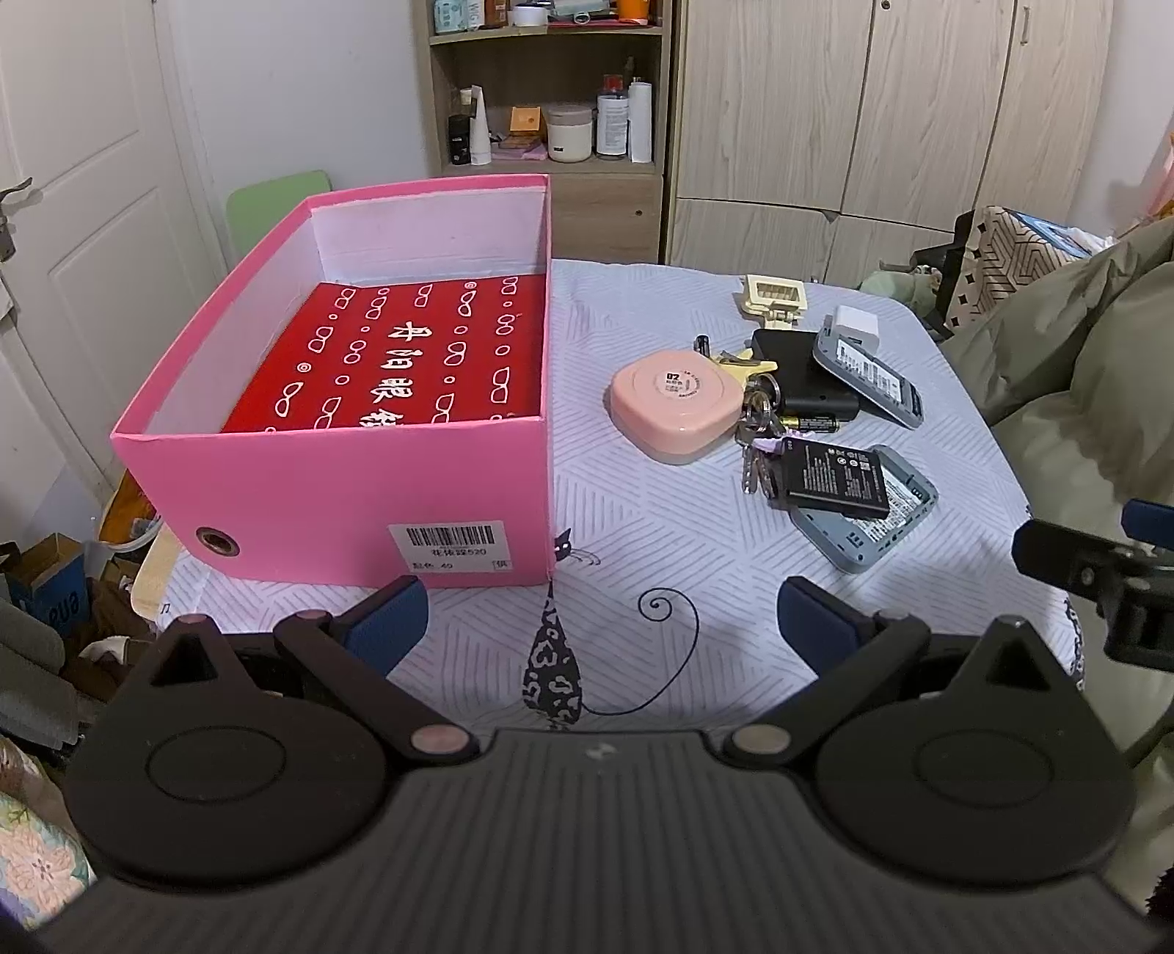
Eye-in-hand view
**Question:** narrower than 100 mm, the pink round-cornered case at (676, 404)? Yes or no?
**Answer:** yes

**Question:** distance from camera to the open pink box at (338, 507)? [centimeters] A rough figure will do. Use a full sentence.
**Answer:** Seen from the camera, the open pink box at (338, 507) lies at a depth of 21 cm.

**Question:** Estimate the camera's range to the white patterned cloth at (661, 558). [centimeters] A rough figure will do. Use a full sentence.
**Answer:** The z-distance from the camera to the white patterned cloth at (661, 558) is 28 cm.

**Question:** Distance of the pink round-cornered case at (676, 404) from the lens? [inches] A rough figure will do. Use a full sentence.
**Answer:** From where the picture was taken, the pink round-cornered case at (676, 404) is about 13 in away.

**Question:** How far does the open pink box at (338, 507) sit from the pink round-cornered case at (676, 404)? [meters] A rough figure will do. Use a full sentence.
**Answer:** The distance from the pink round-cornered case at (676, 404) to the open pink box at (338, 507) is 0.20 m.

